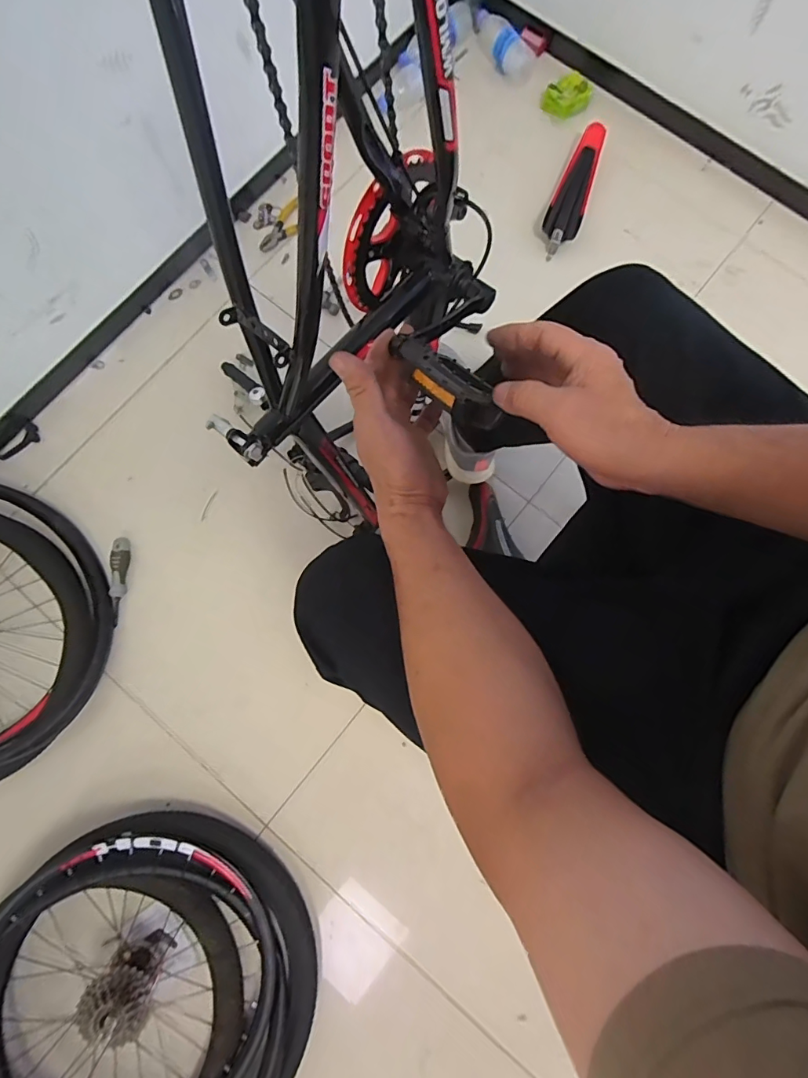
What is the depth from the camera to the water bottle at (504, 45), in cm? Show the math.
Edges: (476, 10), (528, 75)
True size across the view: about 19.5 cm
Size in pixels = sqrt((528 - 476)^2 + (75 - 10)^2) = 83 px
Focal length: about 470 px
Distance from the camera = focal length * true size / size in pixels = 470 * 19.5 / 83 = 110.4 cm
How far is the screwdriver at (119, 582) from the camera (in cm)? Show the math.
Edges: (115, 539), (115, 627)
True size across the view: about 16.8 cm
Size in pixels = 627 - 539 = 88 px
Distance from the camera = focal length * true size / size in pixels = 470 * 16.8 / 88 = 89.7 cm
